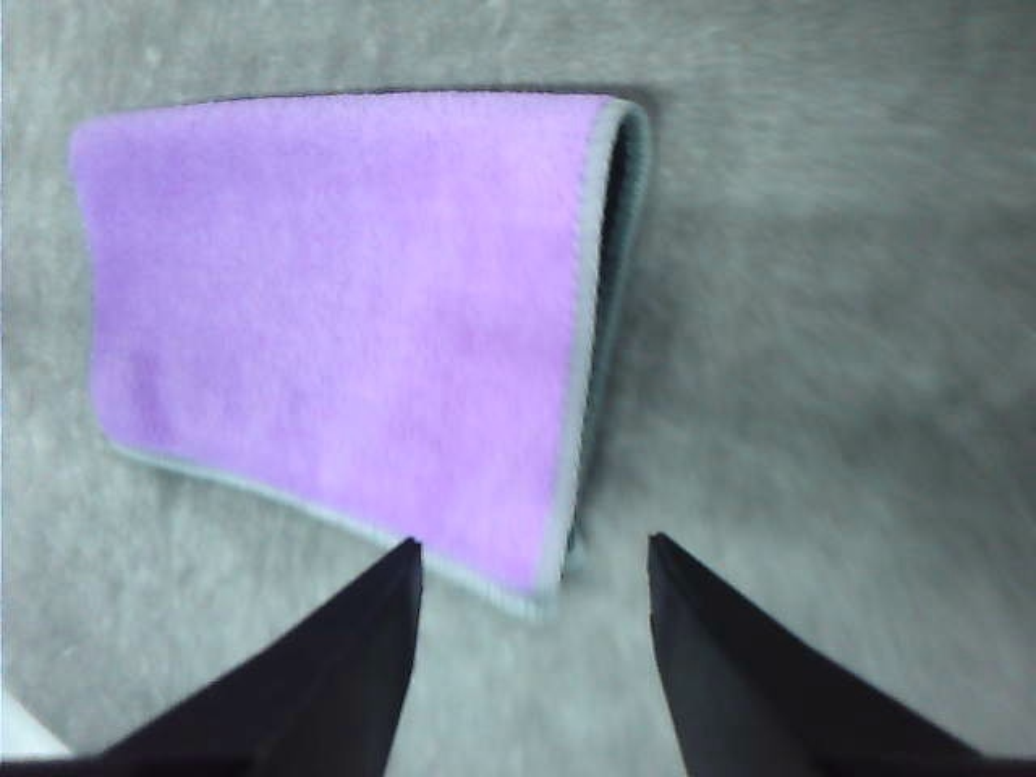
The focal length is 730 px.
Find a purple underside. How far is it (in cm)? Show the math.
Position in the image: (335, 279)
Endpoints: (299, 500), (342, 96)
Size in pixels = √((342 - 299)² + (500 - 96)²) = 406 px
Real size ≈ 12.5 cm
Depth = focal length × real size / size in pixels = 730 × 12.5 / 406 = 22.5 cm
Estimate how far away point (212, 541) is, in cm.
27.4
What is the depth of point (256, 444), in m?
0.248
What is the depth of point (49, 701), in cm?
34.2
